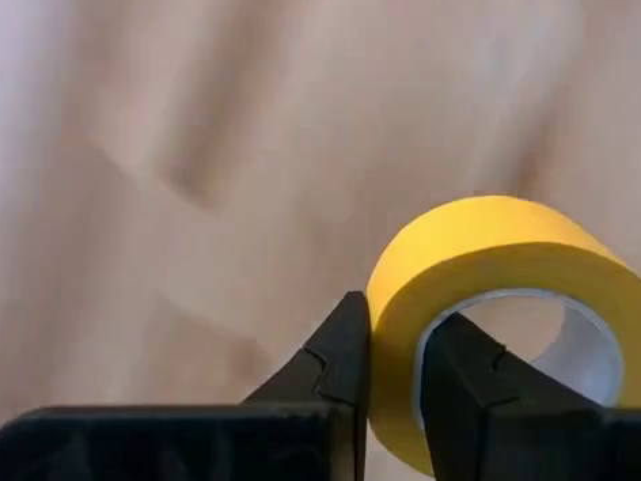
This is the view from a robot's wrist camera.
Please report the distance between the lens and the spot at x=69, y=328. (in mm) Just the number.
182
Please report the distance between the lens and the spot at x=549, y=392. (in mm) Just the number.
59
Please report the distance between the lens and the spot at x=140, y=120. (in mm) Just the number.
170
